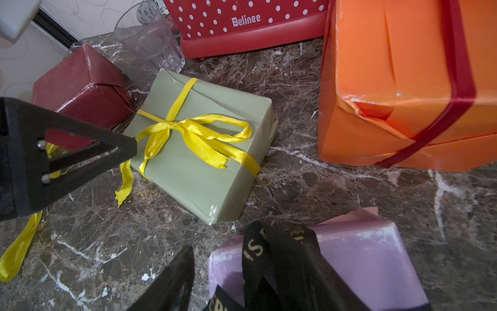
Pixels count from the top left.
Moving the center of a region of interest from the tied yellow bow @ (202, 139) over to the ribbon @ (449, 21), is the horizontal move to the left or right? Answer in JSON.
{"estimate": "right"}
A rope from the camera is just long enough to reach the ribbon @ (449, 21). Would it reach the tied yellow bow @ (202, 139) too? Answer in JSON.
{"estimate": "no"}
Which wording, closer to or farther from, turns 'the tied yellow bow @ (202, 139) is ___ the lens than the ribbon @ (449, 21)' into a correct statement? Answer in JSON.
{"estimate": "farther from"}
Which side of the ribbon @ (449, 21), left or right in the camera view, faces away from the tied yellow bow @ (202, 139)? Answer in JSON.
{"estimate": "right"}
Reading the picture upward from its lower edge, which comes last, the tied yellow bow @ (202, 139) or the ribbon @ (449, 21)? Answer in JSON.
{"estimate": "the ribbon"}
